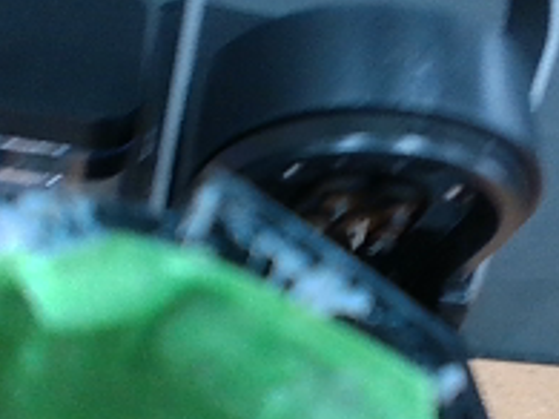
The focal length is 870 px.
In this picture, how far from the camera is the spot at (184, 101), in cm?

about 27.6 cm

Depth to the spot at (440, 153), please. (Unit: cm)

about 22.5 cm

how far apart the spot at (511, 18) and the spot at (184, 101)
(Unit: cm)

about 11.9 cm

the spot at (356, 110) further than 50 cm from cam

no

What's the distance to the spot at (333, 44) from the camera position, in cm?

about 23.2 cm

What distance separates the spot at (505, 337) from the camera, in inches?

about 29.9 in

